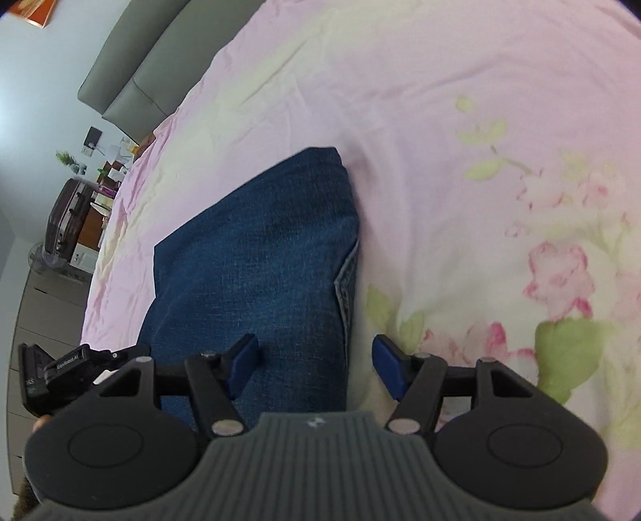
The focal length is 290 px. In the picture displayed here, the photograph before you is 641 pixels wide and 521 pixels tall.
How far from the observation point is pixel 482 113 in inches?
6.02

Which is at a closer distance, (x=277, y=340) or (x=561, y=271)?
(x=561, y=271)

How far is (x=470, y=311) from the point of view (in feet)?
0.407

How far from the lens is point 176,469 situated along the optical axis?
41 millimetres

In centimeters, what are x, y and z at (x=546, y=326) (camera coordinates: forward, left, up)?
(9.7, -9.6, -2.5)

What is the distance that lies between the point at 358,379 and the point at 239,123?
36.5 cm

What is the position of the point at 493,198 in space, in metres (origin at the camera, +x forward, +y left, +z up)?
(0.133, -0.091, 0.035)

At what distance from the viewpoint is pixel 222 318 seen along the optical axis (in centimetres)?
19.3

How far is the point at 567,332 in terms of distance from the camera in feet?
0.293

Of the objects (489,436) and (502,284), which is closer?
(489,436)

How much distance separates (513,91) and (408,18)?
0.169 metres

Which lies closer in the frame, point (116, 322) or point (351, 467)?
point (351, 467)

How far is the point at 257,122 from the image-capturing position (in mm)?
333

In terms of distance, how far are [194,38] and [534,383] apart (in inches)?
45.24

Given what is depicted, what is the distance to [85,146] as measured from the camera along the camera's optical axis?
127.7 centimetres

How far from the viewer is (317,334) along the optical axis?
140mm

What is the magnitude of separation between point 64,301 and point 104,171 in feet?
5.566

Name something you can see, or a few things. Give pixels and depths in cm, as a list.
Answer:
- cluttered desk (108,168): 142.2 cm
- dark suitcase (66,217): 137.1 cm
- bedspread (441,100): 17.7 cm
- grey padded headboard (136,60): 81.1 cm
- jeans (257,257): 19.4 cm
